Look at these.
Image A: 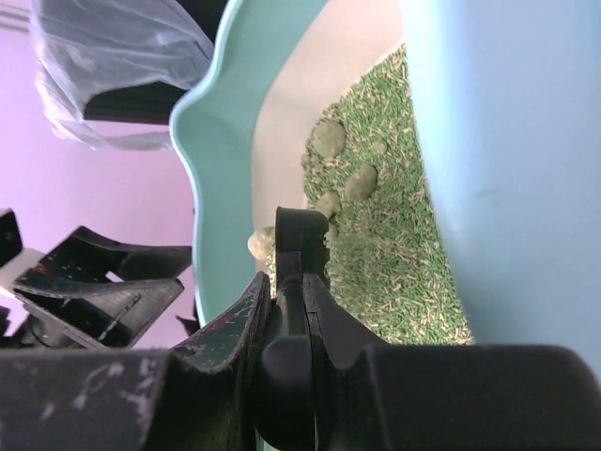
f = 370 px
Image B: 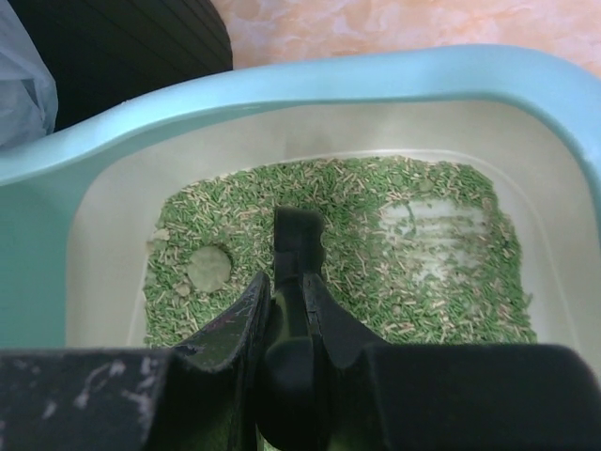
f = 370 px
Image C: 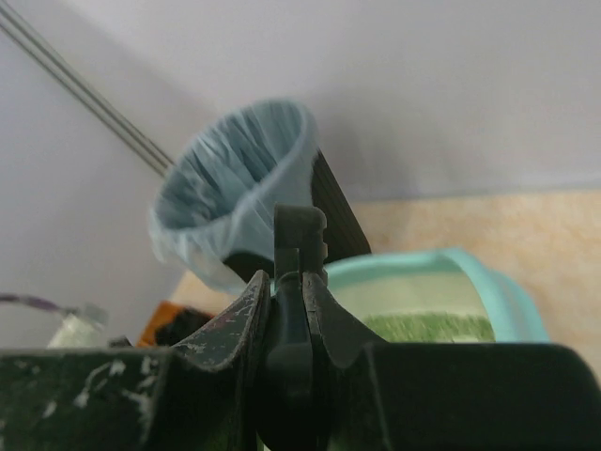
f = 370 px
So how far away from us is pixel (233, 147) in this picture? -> Pixel (233, 147) sits about 556 mm away.
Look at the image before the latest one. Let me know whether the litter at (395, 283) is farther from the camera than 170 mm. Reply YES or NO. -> YES
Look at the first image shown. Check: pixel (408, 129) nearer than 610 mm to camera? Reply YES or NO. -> YES
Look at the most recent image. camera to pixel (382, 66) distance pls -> 491 mm or so.
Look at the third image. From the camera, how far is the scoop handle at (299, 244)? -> It's about 183 mm away.
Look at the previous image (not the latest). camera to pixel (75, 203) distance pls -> Pixel (75, 203) sits about 236 mm away.
